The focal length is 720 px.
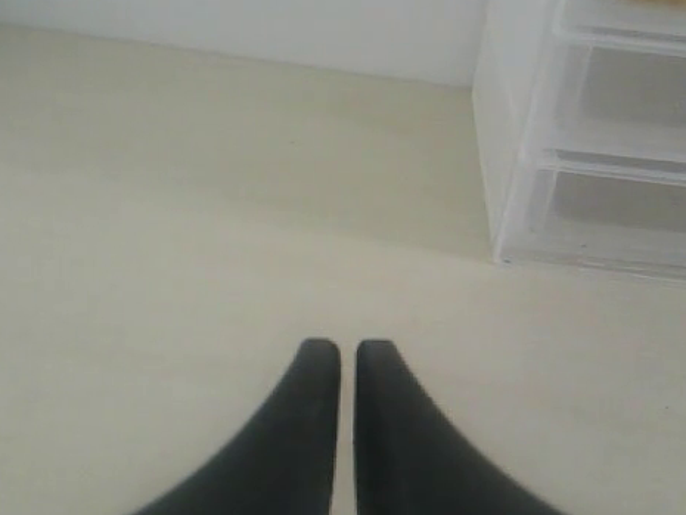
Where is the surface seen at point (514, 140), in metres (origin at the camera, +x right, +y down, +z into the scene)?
(0.110, -0.075, 0.461)

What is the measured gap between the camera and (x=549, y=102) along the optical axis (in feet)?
1.38

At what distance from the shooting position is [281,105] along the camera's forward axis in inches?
24.92

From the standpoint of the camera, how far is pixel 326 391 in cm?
9.4

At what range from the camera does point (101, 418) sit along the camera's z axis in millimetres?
351

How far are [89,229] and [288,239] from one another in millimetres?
126

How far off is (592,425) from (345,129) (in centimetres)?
32.9

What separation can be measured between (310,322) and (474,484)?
34.3 cm

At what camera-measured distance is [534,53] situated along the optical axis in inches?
16.82

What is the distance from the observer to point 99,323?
0.40 m

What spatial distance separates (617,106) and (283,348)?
9.29 inches

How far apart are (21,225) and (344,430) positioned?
0.42 metres

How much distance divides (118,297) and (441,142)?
30.1 cm

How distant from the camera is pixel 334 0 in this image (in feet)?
2.17

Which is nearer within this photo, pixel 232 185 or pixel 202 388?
pixel 202 388

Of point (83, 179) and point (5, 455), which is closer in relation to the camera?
point (5, 455)

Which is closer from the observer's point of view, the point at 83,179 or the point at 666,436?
the point at 666,436

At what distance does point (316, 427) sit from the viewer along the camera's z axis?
85mm

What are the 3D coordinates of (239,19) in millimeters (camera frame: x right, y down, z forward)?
(-99, -227, 688)

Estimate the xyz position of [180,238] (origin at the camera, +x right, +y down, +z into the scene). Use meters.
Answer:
(-0.104, -0.012, 0.468)

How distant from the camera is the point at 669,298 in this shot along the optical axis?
0.46 meters
